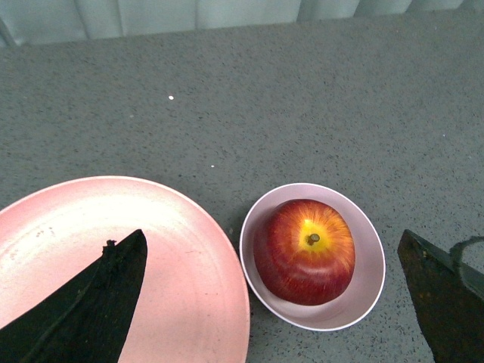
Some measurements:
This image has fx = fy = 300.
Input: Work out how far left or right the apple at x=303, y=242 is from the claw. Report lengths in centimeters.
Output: right by 3.4 cm
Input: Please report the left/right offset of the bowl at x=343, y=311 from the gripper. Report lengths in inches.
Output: right by 2.7 in
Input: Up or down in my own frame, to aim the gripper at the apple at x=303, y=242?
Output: down
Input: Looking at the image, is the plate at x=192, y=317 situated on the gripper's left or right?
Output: left
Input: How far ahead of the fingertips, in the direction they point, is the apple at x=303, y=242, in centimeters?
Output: 8.7 cm
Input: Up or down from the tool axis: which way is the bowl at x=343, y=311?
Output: down
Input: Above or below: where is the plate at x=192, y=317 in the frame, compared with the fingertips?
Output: below
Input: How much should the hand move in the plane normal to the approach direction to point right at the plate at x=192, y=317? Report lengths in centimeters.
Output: left by 4.9 cm and down by 14.2 cm
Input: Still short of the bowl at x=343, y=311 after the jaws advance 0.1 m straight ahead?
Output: no
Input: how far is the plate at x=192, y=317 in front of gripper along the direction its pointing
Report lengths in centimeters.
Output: 7.5 cm
